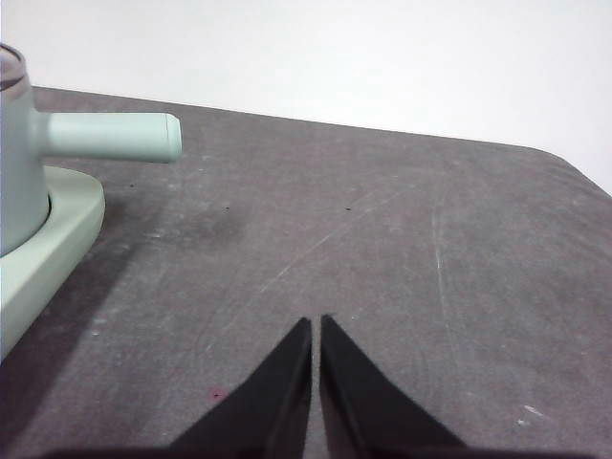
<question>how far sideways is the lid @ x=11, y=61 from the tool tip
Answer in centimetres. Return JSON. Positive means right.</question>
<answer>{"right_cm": -17.4}</answer>
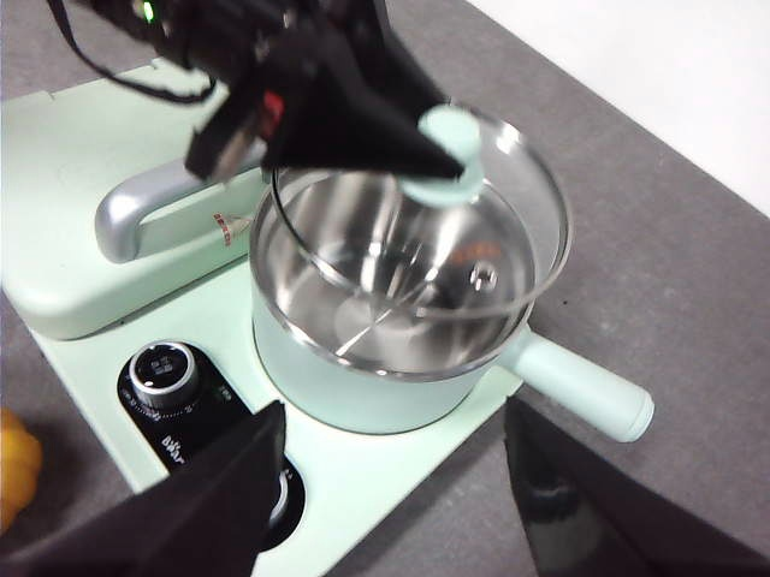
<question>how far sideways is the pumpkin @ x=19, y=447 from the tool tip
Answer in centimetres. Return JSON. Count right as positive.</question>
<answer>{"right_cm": -20.2}</answer>
